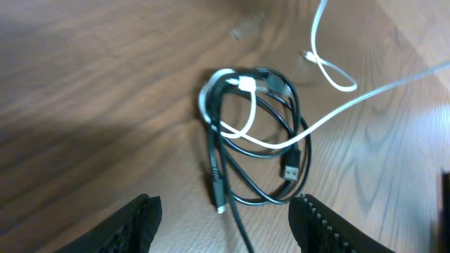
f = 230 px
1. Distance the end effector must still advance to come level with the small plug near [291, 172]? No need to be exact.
~11 cm
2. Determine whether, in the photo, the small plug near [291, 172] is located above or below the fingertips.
above
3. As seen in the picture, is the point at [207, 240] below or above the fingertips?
below
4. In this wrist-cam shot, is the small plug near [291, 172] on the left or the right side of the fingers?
right
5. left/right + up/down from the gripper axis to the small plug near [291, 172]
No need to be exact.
right by 6 cm, then down by 7 cm
